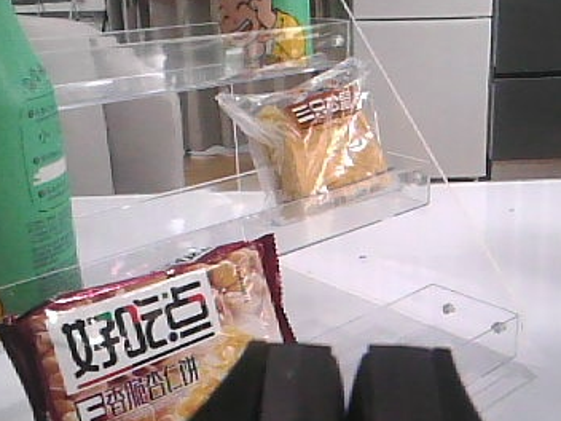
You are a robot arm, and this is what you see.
Point to the bread.
(x=314, y=141)
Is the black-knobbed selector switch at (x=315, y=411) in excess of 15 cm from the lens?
Black-knobbed selector switch not visible.
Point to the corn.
Not in frame.
For the log: distance between the dark red-brown snack packet at (x=150, y=361) and point (x=185, y=260), in cm?
6.0
I need to know which of point (x=39, y=310) and point (x=305, y=314) is farther from the camera.
point (x=305, y=314)
Find the distance between point (x=74, y=265) and point (x=317, y=350). (Unit: cm)
29.9
